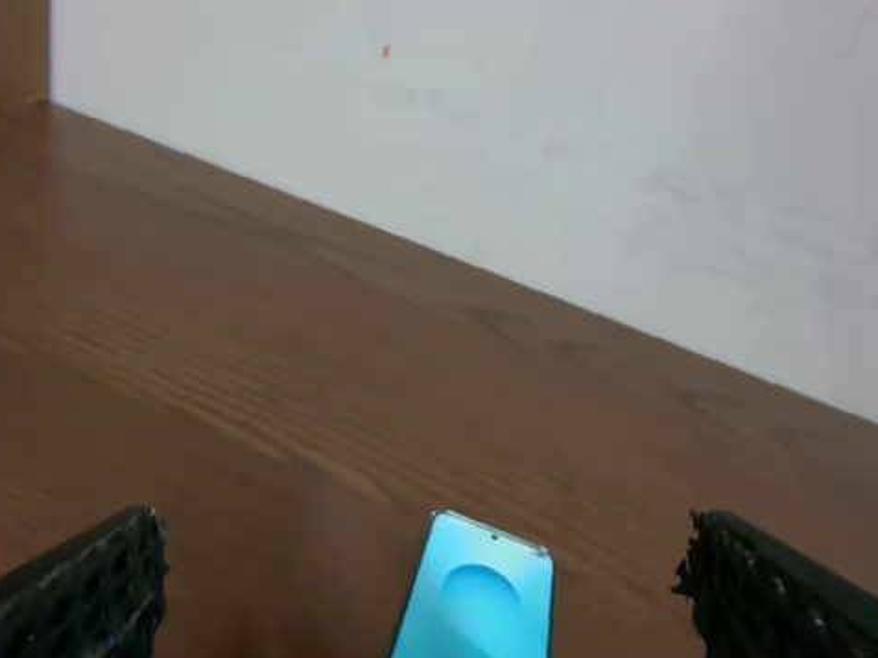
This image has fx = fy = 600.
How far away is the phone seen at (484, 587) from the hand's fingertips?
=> 8.4 in.
